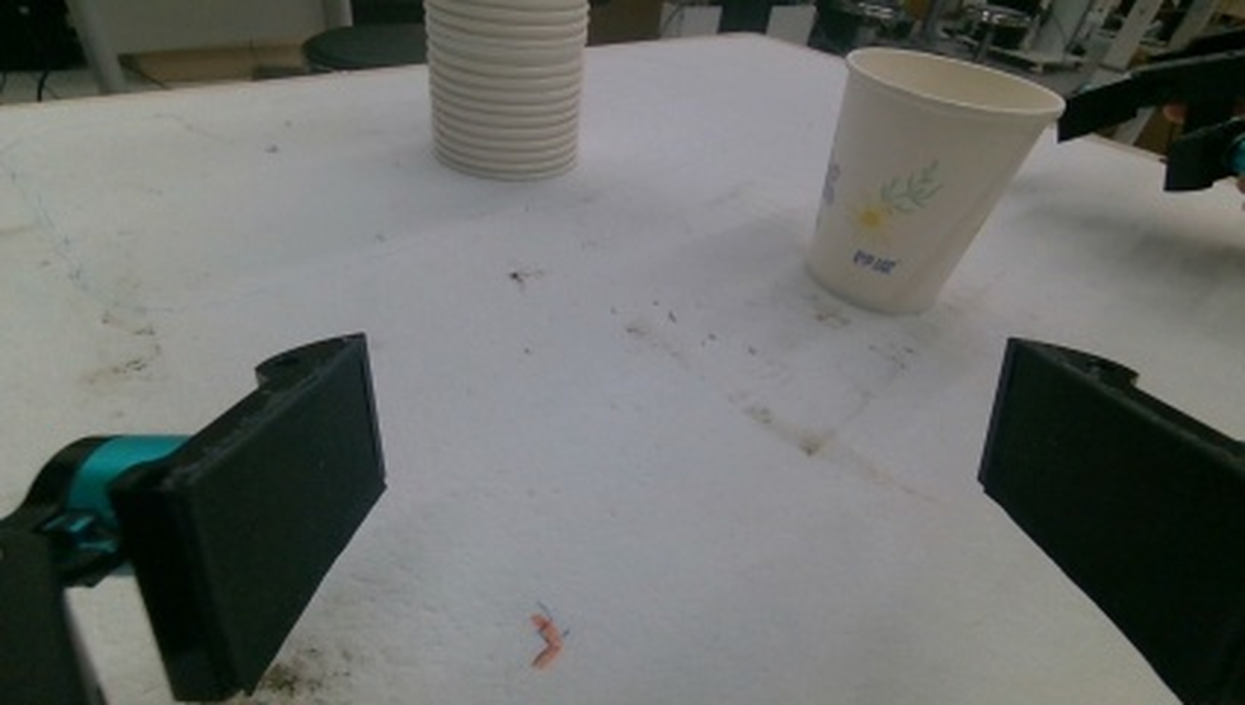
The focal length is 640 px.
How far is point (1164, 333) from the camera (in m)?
0.267
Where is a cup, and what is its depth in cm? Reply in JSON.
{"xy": [944, 121], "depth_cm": 19.7}
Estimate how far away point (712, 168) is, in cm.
35.6
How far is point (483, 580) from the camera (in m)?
0.134
